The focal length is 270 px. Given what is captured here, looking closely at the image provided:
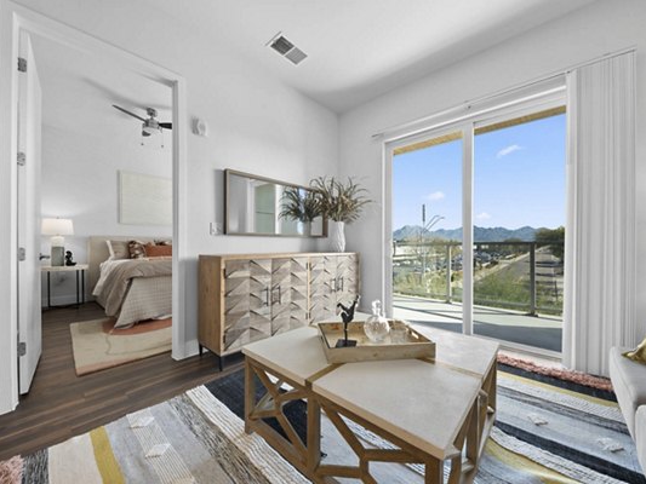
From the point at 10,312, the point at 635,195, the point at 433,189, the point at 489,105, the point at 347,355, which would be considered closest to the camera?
the point at 347,355

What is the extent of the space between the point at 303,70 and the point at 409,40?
1.04 metres

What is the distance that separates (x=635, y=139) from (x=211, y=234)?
126 inches

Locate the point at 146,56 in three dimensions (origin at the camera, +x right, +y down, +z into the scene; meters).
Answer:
(-1.33, -1.39, 2.06)

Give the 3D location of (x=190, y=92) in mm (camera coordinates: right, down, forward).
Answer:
(-1098, -1243, 2280)

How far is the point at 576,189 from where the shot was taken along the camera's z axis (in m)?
2.03

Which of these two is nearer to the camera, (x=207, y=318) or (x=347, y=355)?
(x=347, y=355)

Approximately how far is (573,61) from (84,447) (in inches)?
151

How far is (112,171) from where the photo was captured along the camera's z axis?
4600 mm

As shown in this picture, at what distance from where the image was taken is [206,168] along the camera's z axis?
2.38 meters

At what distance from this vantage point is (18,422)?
1430 mm

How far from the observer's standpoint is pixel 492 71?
7.93 feet

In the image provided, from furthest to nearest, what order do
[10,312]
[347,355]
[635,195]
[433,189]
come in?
[433,189]
[635,195]
[10,312]
[347,355]

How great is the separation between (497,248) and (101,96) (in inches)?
184

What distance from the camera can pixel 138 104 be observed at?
345 cm

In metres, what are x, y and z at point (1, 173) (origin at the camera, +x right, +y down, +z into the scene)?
(-1.76, -0.37, 1.50)

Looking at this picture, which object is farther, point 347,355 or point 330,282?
point 330,282

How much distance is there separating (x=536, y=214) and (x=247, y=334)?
8.76 ft

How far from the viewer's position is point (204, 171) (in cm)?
236

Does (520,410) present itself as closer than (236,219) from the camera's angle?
Yes

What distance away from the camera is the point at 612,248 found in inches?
74.7

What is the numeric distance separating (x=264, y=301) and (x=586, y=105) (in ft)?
9.26

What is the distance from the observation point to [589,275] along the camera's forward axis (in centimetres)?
198
